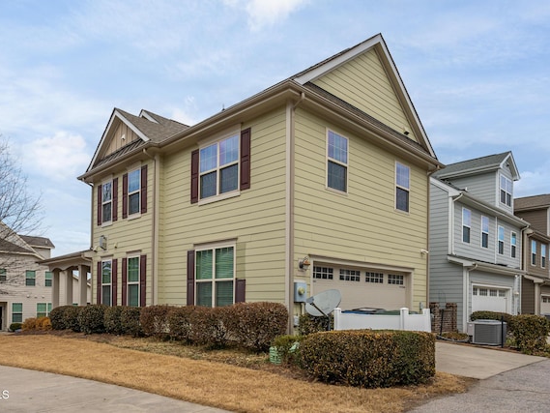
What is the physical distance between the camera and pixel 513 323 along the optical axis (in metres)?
13.5

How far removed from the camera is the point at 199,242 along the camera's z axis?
530 inches

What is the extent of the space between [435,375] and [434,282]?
1119cm

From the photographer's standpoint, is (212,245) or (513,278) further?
(513,278)

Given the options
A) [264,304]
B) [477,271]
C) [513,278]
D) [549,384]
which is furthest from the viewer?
[513,278]

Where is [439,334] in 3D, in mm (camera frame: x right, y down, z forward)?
(5700, 4424, 16549)

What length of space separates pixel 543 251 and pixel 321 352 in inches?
1025

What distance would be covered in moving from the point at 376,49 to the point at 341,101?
2857 mm

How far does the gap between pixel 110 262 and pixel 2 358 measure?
6.73 m

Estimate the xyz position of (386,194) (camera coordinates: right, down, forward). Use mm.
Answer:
(3304, -346, 14218)

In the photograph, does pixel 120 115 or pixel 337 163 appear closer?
pixel 337 163

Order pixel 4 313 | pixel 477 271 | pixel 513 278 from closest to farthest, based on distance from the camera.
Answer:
pixel 477 271 → pixel 513 278 → pixel 4 313

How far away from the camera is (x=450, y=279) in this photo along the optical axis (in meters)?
18.7

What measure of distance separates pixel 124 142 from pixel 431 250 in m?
12.8

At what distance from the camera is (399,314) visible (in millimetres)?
10613

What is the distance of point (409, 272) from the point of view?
15.1 m

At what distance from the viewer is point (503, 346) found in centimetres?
1400

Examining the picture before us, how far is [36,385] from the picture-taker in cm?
808

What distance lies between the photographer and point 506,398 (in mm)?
7257

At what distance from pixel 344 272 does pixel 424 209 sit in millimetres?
5071

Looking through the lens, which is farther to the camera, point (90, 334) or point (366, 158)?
point (90, 334)

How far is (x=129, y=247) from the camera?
647 inches

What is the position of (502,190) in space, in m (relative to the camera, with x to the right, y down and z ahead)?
(11.48, -0.83, 24.03)
